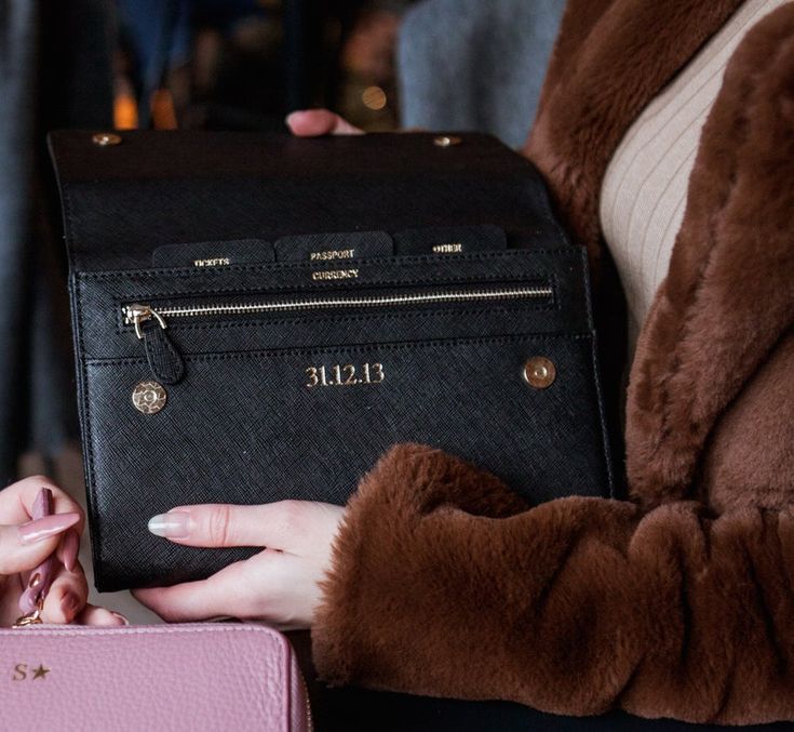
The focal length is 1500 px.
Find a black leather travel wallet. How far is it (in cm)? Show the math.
Location: (314, 327)
Opposite edges: (77, 335), (587, 314)
Apparent size = sqrt((587 - 77)^2 + (335 - 314)^2) = 510 px
True size: about 22.9 cm
Distance from the camera = focal length * true size / apparent size = 1500 * 22.9 / 510 = 67.4 cm
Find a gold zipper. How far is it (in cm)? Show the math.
Location: (330, 302)
Opposite edges: (125, 315), (550, 292)
Apparent size = sqrt((550 - 125)^2 + (315 - 292)^2) = 426 px
True size: about 18.8 cm
Distance from the camera = focal length * true size / apparent size = 1500 * 18.8 / 426 = 66.2 cm
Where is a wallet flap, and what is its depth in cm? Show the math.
Location: (283, 191)
Opposite edges: (63, 191), (542, 187)
Apparent size = sqrt((542 - 63)^2 + (191 - 187)^2) = 479 px
True size: about 22.9 cm
Distance from the camera = focal length * true size / apparent size = 1500 * 22.9 / 479 = 71.7 cm
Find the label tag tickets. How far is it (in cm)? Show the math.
Location: (213, 253)
Opposite edges: (151, 257), (272, 250)
Apparent size = sqrt((272 - 151)^2 + (257 - 250)^2) = 121 px
True size: about 5.4 cm
Distance from the camera = focal length * true size / apparent size = 1500 * 5.4 / 121 = 66.9 cm
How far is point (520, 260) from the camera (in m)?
0.69
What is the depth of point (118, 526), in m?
0.64
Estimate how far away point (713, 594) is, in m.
0.60
